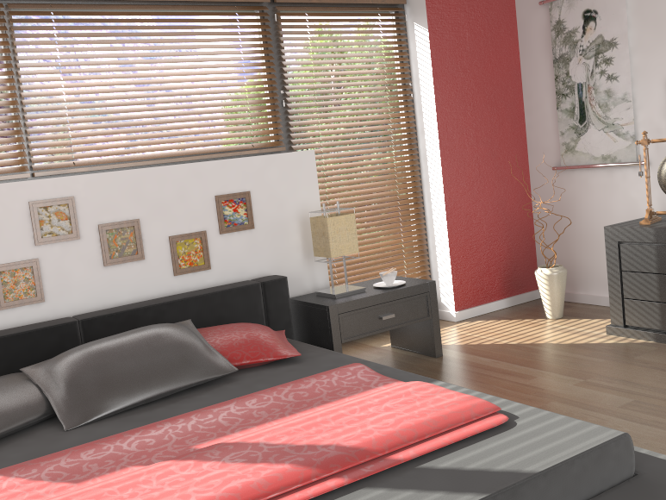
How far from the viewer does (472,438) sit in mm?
2216

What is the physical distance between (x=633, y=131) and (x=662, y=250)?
956 mm

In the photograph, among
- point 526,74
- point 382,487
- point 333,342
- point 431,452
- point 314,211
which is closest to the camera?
point 382,487

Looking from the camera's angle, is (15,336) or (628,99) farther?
(628,99)

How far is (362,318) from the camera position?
154 inches

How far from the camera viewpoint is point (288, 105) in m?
4.44

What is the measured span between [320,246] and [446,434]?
194 cm

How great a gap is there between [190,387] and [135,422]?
0.39 meters

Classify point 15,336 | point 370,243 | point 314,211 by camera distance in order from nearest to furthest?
point 15,336 < point 314,211 < point 370,243

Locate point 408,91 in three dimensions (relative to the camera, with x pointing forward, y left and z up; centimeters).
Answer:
(493, -49, 102)

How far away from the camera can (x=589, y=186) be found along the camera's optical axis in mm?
4923

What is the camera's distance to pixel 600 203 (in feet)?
16.0

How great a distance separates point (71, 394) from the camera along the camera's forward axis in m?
2.78

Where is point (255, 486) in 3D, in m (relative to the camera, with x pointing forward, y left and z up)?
(1.93, 0.20, -0.60)

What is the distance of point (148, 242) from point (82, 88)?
2.87ft

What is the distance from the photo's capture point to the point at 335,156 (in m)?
4.63

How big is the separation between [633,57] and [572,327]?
1.63m

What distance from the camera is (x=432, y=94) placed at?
483 cm

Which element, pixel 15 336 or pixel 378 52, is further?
pixel 378 52

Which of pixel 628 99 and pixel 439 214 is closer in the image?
pixel 628 99

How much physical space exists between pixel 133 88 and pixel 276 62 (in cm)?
89

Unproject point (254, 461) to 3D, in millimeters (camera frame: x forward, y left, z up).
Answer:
(2088, 214, -576)

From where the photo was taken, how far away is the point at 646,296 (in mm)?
4064
